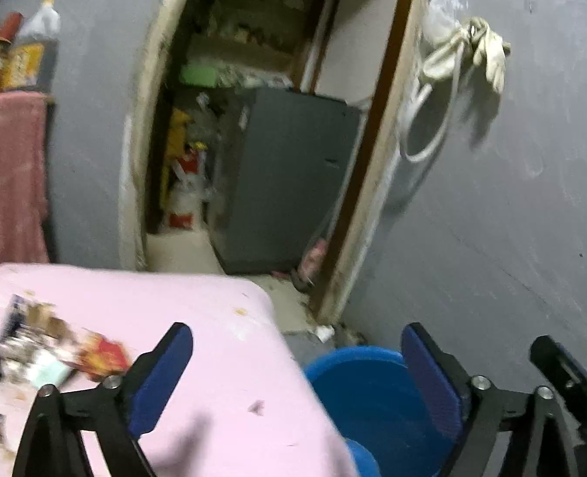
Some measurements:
distance from camera to the spot at (264, 82) ... 65 inches
the pink-covered table at pixel (214, 393) depth from viewpoint ... 7 inches
camera range to the spot at (480, 226) ... 23 inches
which nearer the spot at (118, 325) or the spot at (272, 79) ... the spot at (118, 325)
the spot at (317, 304) farther than the spot at (155, 460) by ... 38 inches
